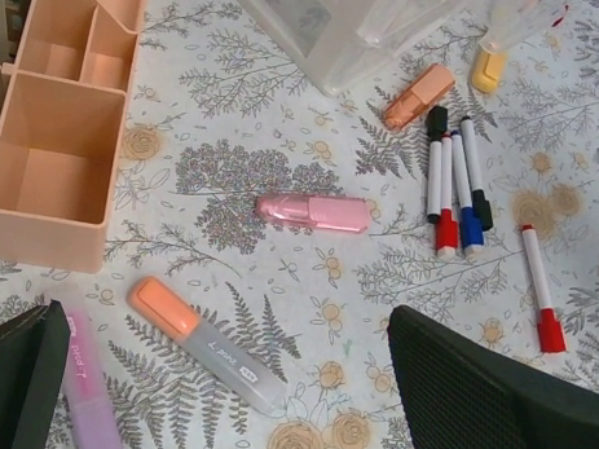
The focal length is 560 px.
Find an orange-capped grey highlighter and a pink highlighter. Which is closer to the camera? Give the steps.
Orange-capped grey highlighter: at (206, 346), depth: about 35.4 cm
Pink highlighter: at (316, 211), depth: about 40.6 cm
Comparison: 35.4 < 40.6
Answer: orange-capped grey highlighter
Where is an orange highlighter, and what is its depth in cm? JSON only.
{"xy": [419, 95], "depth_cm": 46.7}
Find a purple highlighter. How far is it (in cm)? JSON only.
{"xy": [89, 399], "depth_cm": 32.3}
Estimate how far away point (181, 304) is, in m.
0.35
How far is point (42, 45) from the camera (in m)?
0.36
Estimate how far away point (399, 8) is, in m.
0.37
